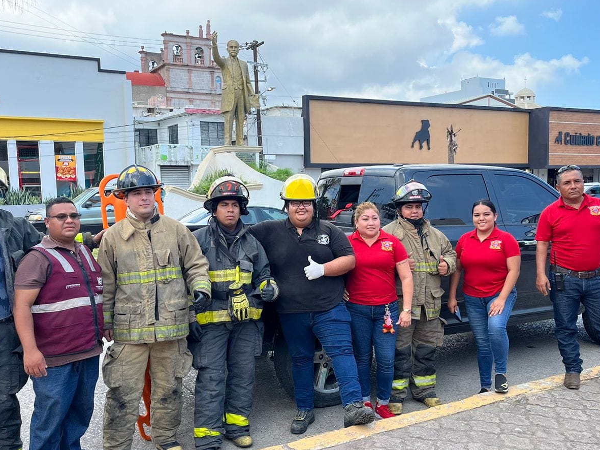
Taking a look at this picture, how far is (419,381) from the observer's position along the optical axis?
4.30m

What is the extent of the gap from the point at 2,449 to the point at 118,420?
24.1 inches

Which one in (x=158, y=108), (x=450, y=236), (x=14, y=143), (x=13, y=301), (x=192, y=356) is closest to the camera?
(x=13, y=301)

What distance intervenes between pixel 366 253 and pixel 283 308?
0.70 meters

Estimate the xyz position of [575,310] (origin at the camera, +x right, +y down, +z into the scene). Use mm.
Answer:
(2141, 665, 4365)

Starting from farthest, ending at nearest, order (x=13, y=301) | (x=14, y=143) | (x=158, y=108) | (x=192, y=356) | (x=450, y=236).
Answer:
(x=158, y=108)
(x=14, y=143)
(x=450, y=236)
(x=192, y=356)
(x=13, y=301)

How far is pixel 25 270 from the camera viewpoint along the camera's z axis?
3.04 metres

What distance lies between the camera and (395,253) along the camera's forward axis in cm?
401

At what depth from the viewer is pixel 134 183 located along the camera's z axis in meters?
3.45

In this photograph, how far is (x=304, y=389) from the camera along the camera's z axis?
157 inches

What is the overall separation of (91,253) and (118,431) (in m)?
1.09

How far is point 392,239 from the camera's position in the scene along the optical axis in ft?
13.2

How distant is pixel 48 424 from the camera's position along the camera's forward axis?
3106 millimetres

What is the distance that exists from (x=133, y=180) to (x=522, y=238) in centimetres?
352

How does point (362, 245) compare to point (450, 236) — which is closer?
point (362, 245)

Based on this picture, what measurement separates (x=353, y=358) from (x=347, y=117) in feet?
78.7

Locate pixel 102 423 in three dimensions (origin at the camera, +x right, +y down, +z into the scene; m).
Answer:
(-1.31, 1.32, 3.80)

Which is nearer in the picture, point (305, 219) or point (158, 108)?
point (305, 219)

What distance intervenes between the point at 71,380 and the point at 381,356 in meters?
2.03

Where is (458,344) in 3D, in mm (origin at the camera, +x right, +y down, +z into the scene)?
(1670, 1263, 5954)

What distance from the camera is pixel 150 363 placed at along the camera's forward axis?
3.57 meters

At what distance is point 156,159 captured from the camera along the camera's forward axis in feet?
104

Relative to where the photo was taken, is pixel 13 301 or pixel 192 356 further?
pixel 192 356
